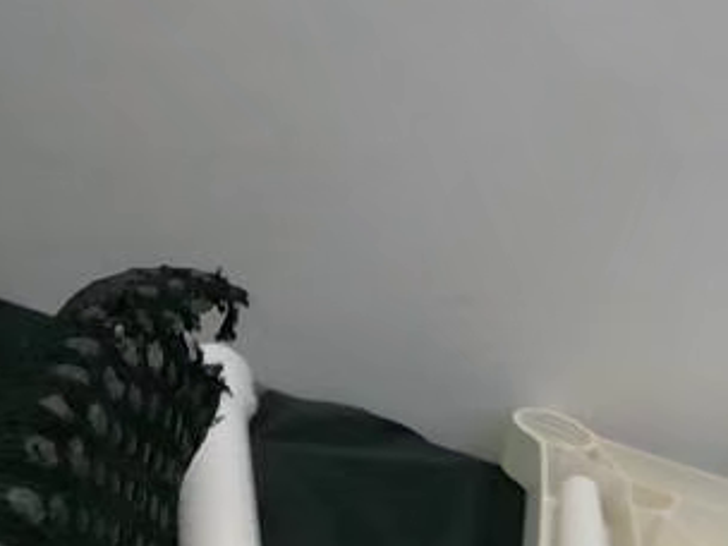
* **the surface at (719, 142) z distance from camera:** 58.2 centimeters
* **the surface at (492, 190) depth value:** 59.5 centimeters
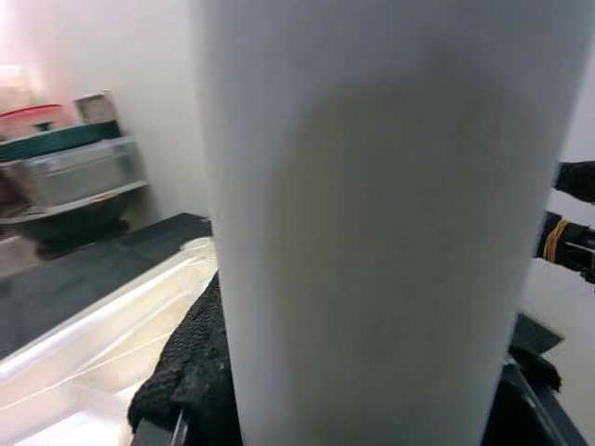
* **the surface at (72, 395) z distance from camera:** 38.2 centimeters
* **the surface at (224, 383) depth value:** 6.5 centimeters
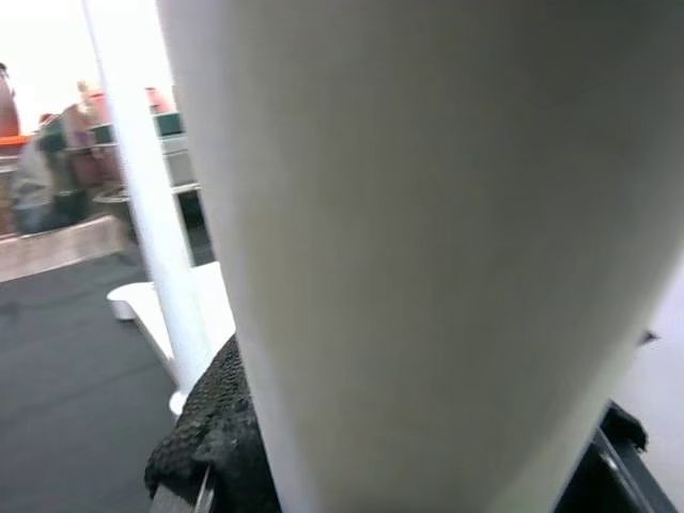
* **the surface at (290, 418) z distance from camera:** 6.6 centimeters
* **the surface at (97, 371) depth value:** 49.8 centimeters
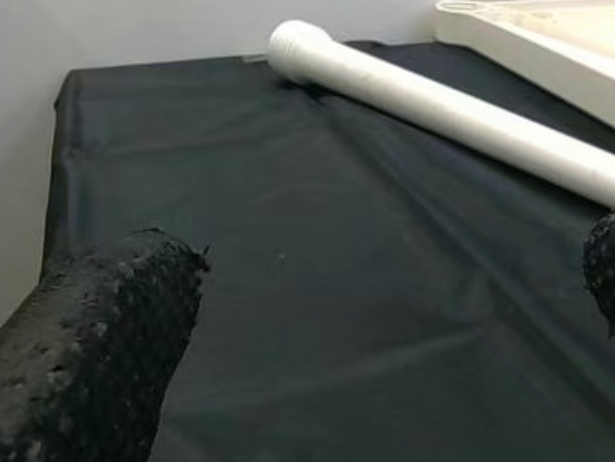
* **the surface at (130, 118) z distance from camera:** 47.7 centimeters
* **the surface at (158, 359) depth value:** 8.4 centimeters
